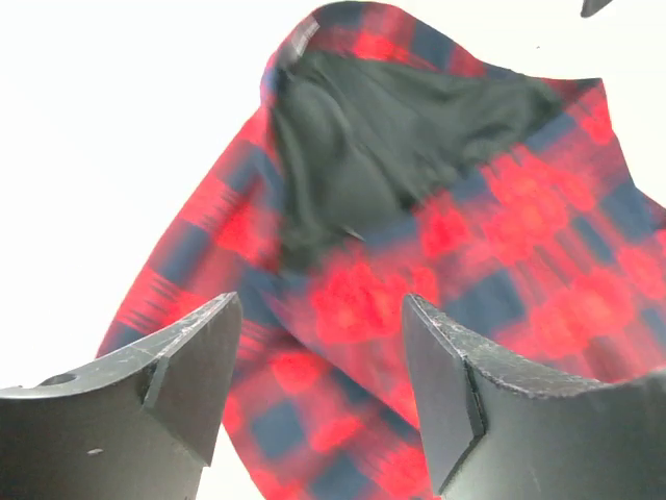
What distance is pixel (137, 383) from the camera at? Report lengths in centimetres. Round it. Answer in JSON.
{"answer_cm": 7}
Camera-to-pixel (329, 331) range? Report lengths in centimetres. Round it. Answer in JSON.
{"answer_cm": 29}
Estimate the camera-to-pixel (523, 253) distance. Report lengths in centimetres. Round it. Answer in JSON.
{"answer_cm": 31}
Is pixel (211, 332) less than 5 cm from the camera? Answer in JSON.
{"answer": false}
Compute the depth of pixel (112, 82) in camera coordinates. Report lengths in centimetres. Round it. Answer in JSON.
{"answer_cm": 36}
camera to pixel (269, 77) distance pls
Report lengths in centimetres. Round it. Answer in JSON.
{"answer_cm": 31}
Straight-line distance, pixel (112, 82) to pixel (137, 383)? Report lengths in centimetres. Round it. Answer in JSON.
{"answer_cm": 37}
